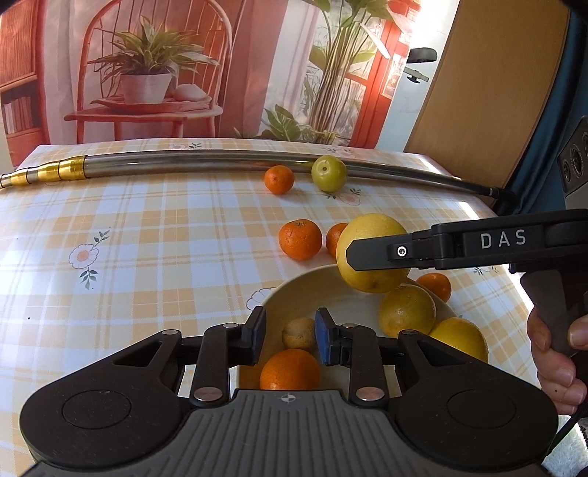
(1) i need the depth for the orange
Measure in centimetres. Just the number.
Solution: 14.0
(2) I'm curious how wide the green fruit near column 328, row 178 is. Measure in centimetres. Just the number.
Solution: 4.8
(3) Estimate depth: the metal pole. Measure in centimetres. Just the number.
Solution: 32.2
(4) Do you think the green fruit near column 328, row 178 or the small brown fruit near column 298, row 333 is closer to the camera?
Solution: small brown fruit
